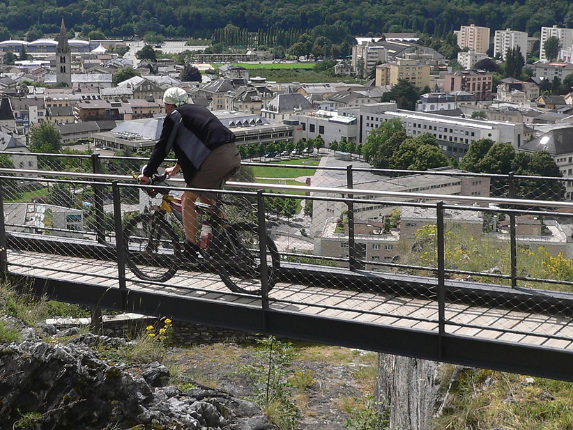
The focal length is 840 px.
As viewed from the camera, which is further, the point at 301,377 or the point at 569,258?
the point at 301,377

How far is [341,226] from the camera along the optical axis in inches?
247

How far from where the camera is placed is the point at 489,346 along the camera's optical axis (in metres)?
4.55

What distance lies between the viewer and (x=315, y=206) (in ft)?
20.0

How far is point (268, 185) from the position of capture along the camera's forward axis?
5.80 meters

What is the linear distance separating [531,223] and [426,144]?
57503 millimetres

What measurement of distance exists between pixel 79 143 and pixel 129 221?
71.9 meters

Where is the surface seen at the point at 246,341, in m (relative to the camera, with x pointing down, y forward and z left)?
(1.98, 13.14, 0.63)

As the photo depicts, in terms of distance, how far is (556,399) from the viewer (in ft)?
17.9

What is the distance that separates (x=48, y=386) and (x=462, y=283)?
2.78m

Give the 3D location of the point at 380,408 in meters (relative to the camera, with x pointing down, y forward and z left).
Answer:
(1.76, 7.80, -0.85)

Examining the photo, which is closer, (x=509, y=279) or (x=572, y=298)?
(x=572, y=298)

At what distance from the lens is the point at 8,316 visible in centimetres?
460

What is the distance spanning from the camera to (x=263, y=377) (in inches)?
305

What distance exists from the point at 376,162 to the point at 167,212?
5988 cm

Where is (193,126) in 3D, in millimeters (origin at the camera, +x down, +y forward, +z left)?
(-577, 5434, 607)

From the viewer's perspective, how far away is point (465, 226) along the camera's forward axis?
7250 mm

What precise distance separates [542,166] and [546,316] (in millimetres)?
40193

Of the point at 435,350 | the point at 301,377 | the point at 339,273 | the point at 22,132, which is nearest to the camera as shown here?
the point at 435,350

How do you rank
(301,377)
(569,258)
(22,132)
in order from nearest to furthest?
(569,258) → (301,377) → (22,132)

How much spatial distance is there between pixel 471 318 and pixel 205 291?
1.64 meters

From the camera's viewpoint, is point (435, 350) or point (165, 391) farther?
point (435, 350)

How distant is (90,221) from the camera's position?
21.3 ft
